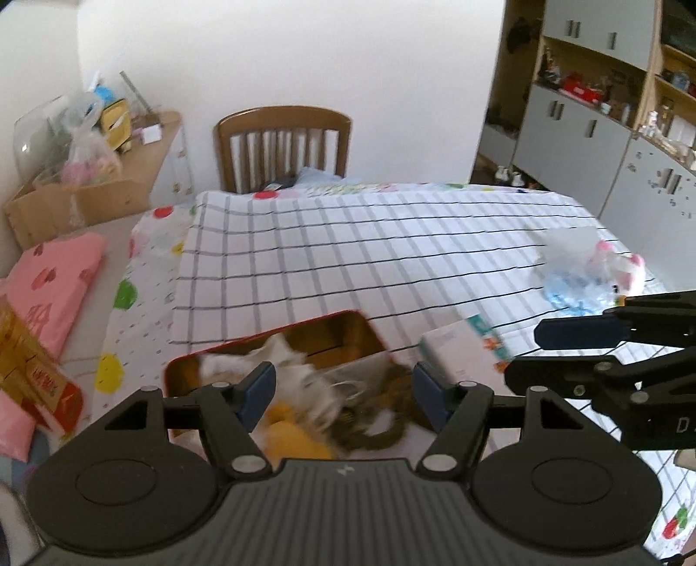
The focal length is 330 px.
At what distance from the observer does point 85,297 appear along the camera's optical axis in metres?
0.348

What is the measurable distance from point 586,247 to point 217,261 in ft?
1.892

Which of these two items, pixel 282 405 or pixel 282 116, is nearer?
pixel 282 405

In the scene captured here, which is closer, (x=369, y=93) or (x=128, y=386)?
(x=128, y=386)

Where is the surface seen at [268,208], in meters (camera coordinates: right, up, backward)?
(-0.126, 0.133, -0.516)

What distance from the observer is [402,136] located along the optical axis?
1248 millimetres

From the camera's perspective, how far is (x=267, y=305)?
0.372m

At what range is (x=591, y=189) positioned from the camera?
1.794m

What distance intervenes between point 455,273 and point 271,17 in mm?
1015

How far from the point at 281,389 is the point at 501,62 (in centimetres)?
353.9

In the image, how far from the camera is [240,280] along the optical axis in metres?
0.397

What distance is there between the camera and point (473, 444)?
6.5 cm

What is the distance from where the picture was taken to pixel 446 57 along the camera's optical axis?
3.373ft

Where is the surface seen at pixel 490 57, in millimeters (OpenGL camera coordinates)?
(643, 1025, -1056)

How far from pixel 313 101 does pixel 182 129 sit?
1.578ft

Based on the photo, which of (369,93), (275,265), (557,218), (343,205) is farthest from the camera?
(369,93)

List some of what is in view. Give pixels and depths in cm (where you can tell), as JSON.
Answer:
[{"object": "wooden chair", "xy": [282, 148], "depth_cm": 108.0}, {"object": "brown woven cord", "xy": [374, 431]}, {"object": "small white tissue pack", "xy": [461, 353], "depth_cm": 31.2}, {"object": "white-and-pink plush toy", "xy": [618, 268], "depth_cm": 37.2}, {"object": "cluttered shelf", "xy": [143, 144], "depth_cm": 71.3}, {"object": "red tin box", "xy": [278, 338], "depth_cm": 25.0}]

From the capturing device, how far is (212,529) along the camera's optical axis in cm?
3.7
